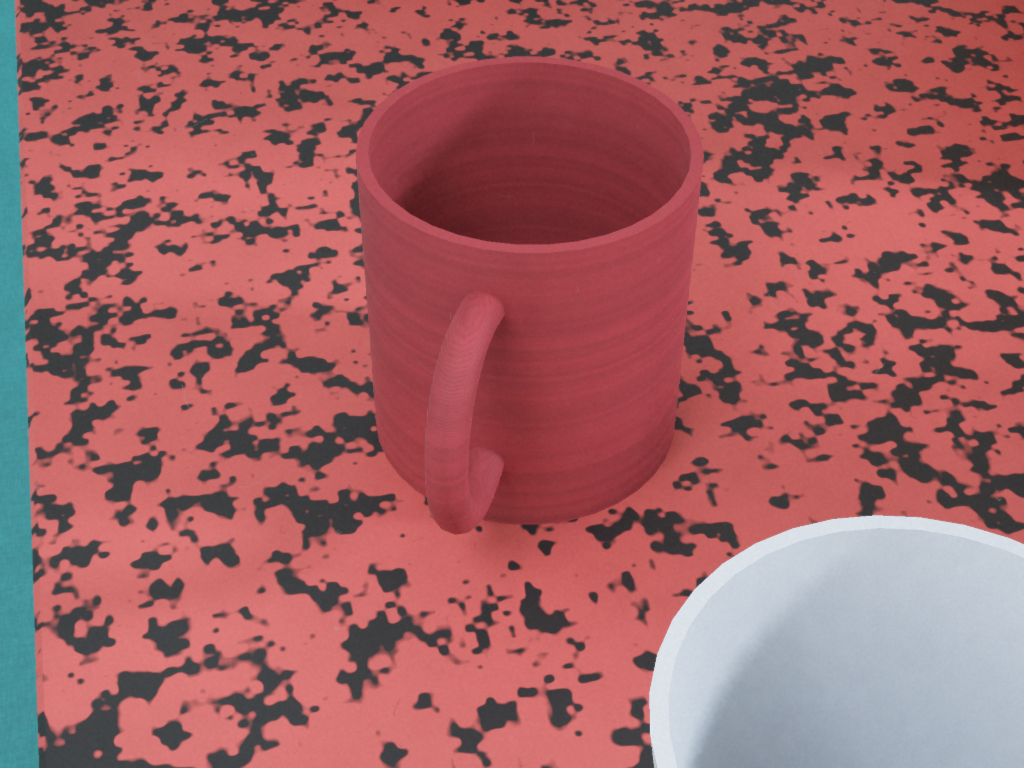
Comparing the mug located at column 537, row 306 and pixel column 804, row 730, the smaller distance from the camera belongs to pixel column 804, row 730.
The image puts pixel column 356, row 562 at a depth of 388 mm.
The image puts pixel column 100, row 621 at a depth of 374 mm.
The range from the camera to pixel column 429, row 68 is 564 mm.
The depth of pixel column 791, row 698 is 289 mm.
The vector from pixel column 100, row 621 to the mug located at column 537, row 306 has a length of 133 mm.
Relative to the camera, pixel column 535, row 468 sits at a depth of 384 mm.
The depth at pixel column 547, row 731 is 351 mm.
